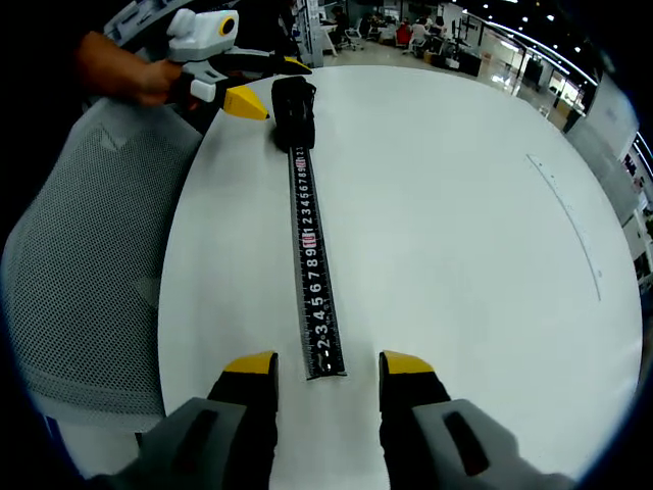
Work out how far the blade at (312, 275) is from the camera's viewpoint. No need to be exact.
About 16 cm

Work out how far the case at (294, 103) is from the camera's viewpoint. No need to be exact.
About 20 cm

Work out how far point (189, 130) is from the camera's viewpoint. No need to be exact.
About 27 cm

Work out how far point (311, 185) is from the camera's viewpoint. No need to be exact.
About 20 cm

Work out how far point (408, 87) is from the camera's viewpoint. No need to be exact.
About 34 cm

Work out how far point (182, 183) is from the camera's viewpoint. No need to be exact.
About 26 cm

